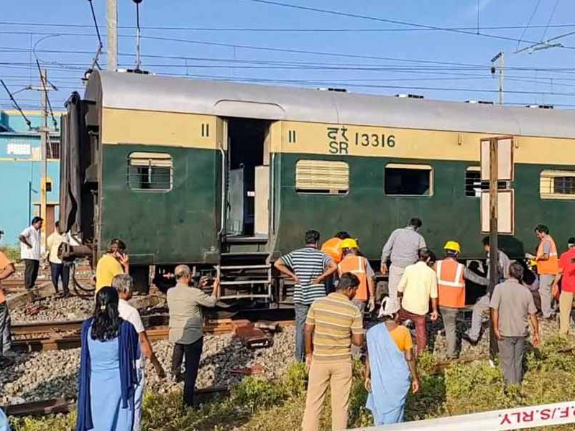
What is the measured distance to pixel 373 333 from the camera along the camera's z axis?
5.13 meters

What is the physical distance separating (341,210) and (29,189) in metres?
24.0

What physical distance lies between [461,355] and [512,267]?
2.37m

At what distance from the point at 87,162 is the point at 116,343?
6143 mm

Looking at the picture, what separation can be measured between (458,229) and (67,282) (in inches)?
301

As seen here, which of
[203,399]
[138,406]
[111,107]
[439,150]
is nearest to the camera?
[138,406]

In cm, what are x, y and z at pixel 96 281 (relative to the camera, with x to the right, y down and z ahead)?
(-230, 79, 796)

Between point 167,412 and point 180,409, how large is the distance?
0.54 ft

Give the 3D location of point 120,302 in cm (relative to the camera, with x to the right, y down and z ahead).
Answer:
(-134, 69, 528)

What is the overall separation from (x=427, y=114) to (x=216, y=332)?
494 centimetres

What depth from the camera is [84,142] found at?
32.6 ft

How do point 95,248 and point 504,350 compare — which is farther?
point 95,248

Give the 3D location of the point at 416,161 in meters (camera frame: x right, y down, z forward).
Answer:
(2.10, -0.87, 10.70)

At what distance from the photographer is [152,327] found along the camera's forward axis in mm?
10039

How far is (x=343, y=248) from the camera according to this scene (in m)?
8.64

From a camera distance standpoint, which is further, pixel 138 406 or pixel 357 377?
pixel 357 377

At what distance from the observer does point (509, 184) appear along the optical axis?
449 inches

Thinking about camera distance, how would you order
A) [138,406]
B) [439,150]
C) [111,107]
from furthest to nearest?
1. [439,150]
2. [111,107]
3. [138,406]

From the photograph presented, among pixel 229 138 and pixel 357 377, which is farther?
pixel 229 138

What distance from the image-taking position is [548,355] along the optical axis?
8116 millimetres

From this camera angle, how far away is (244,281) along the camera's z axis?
9.76 m

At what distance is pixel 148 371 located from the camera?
25.0ft

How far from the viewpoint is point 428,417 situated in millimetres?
6306
